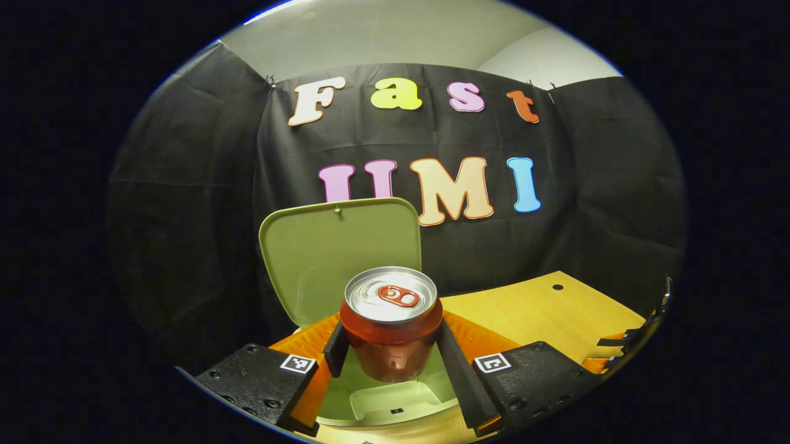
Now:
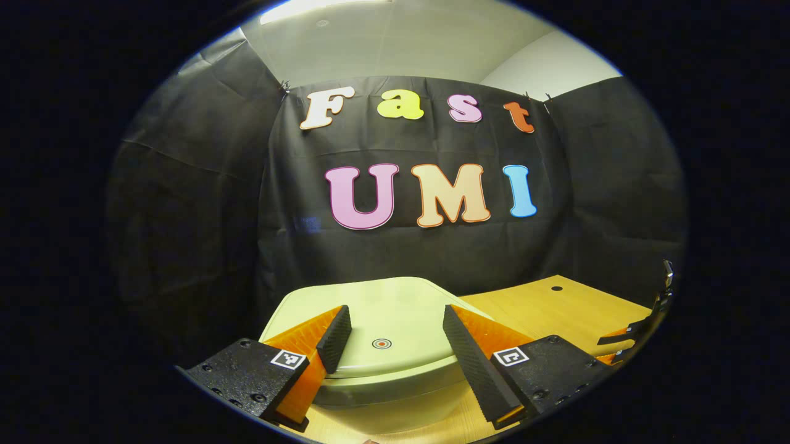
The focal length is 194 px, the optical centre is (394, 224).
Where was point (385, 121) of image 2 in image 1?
[380, 113]
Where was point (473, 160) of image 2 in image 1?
[475, 152]
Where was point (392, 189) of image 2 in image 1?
[390, 187]
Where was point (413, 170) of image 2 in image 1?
[412, 166]
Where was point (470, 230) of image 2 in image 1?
[472, 227]
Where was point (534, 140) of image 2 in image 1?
[539, 131]
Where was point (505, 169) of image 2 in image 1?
[509, 161]
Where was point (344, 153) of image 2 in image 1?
[337, 150]
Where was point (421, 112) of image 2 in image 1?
[419, 102]
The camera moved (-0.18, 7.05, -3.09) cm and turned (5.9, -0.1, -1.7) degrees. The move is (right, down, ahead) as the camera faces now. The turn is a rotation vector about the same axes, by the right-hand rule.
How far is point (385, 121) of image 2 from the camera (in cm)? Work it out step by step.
Match in image 1: (380, 113)
Lens distortion: too large to triangulate
Depth ≈ 72.9 cm
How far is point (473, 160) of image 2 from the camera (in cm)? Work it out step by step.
Match in image 1: (475, 152)
Lens distortion: too large to triangulate
Depth ≈ 76.4 cm
